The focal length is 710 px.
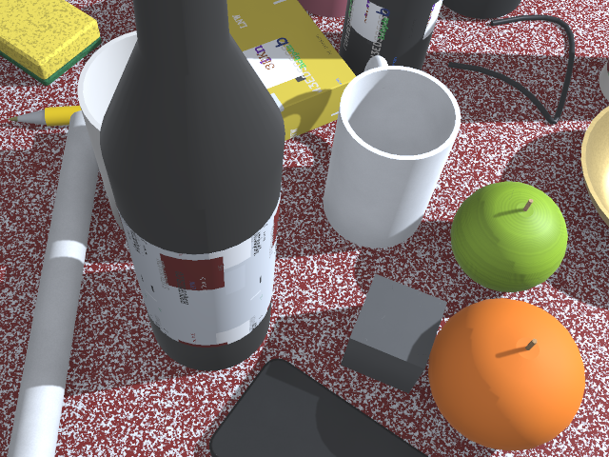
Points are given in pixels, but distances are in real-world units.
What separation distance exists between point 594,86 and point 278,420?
370 millimetres

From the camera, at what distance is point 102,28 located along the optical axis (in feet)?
1.867

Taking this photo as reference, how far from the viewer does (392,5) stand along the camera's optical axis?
47.6 centimetres

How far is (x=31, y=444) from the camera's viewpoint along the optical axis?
0.377 meters

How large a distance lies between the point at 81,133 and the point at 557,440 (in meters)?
0.363

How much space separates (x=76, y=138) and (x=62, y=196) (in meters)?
0.047

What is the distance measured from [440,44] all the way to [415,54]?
74 millimetres

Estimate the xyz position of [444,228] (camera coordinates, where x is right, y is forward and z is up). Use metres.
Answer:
(0.097, 0.496, 0.000)

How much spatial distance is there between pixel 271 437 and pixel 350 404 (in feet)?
0.167

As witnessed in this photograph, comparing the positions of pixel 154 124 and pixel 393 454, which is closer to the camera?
pixel 154 124

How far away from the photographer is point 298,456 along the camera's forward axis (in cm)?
40.1

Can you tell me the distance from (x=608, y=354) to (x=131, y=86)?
0.352 meters

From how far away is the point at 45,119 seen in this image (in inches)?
19.88

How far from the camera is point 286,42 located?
0.520 m

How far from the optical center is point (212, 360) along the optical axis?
0.416 meters

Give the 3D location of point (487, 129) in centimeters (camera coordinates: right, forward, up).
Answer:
(13.9, 54.4, 7.5)

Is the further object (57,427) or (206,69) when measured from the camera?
(57,427)

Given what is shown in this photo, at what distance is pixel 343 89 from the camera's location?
50.8 centimetres

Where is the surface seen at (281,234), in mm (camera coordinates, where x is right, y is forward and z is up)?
(-16, 484, -4)

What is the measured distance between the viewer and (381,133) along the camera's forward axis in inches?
19.07
